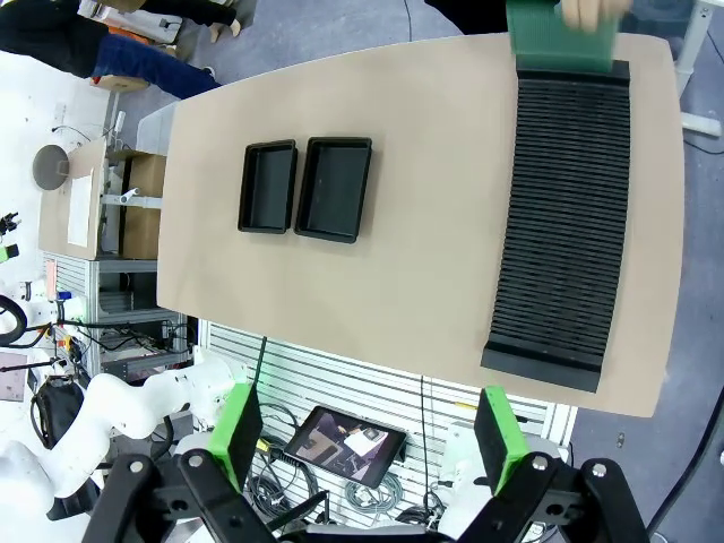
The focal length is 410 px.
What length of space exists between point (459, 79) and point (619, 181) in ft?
1.035

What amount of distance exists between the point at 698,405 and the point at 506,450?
1.570m

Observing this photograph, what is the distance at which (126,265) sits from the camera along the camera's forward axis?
180.2cm

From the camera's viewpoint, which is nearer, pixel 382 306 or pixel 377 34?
pixel 382 306

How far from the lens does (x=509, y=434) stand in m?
0.107

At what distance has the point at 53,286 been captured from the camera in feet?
6.330

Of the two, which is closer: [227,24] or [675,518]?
[675,518]

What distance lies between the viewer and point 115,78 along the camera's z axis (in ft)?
7.729

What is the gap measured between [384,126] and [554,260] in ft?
1.249

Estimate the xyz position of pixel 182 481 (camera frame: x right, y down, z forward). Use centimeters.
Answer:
(-4.5, 5.0, 8.7)

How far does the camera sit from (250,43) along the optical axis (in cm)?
202.9

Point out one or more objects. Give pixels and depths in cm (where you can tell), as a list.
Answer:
- tan table (419, 272): 67.5 cm
- long ribbed rack (562, 216): 53.2 cm
- green BCB (560, 44)

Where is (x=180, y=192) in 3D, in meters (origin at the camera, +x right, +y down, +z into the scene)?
(-0.488, -0.243, 1.001)

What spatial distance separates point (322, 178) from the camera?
0.764m

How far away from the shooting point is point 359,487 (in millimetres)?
898

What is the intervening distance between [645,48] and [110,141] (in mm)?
3505

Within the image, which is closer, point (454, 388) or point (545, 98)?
point (545, 98)

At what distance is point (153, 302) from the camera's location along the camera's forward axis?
2311 millimetres
